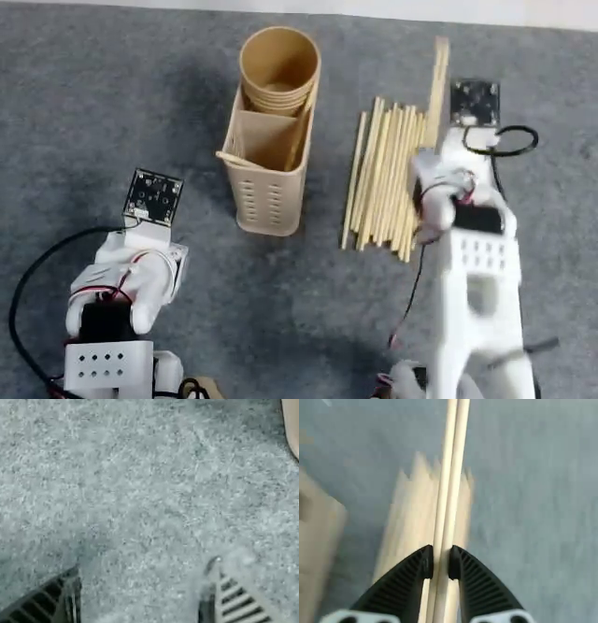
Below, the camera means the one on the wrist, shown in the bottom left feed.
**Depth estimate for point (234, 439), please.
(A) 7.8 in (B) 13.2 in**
(A) 7.8 in

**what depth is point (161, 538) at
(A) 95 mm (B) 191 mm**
(B) 191 mm

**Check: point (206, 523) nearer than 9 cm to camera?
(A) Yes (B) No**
(B) No

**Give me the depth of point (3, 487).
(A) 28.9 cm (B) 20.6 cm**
(B) 20.6 cm

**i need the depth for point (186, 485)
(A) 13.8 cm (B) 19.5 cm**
(B) 19.5 cm

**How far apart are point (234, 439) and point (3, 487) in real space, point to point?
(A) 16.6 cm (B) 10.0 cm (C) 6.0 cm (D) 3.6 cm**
(B) 10.0 cm

